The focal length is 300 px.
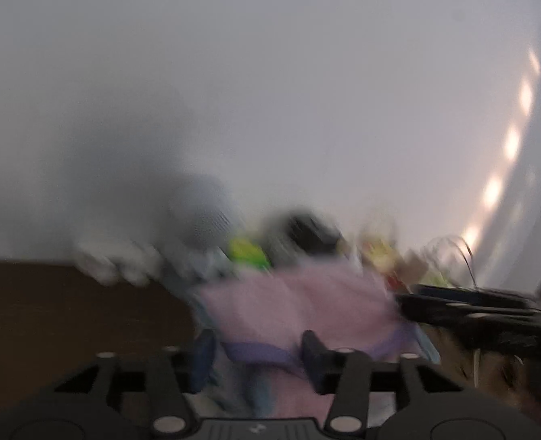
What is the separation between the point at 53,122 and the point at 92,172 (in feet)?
0.266

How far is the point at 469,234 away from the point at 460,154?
0.877 ft

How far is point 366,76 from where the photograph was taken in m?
0.372

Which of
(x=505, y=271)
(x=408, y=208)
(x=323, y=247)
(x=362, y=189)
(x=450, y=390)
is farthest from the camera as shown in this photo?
(x=505, y=271)

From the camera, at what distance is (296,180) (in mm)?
413

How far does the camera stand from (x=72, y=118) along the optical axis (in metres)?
0.264

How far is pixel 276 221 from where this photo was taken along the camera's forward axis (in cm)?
43.0

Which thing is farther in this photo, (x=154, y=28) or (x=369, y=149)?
(x=369, y=149)

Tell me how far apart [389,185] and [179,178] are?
339mm

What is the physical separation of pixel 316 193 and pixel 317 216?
0.039 meters

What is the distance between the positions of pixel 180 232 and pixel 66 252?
0.163 meters

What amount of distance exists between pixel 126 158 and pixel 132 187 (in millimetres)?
36

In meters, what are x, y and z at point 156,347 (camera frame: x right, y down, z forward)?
(-0.108, 0.117, 0.247)

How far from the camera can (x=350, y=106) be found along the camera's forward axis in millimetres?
387

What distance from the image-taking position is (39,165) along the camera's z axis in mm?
265

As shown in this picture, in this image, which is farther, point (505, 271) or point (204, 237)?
point (505, 271)

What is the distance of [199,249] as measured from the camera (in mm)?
325

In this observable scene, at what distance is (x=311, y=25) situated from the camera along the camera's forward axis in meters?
0.313

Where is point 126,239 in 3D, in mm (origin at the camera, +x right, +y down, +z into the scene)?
(-181, 20, 346)

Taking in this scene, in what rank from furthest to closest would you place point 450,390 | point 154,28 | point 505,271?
point 505,271, point 154,28, point 450,390

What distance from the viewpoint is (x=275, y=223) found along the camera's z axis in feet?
1.409

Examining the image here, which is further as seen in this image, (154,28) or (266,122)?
(266,122)

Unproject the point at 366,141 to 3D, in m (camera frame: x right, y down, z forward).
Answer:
(0.143, -0.122, 0.424)
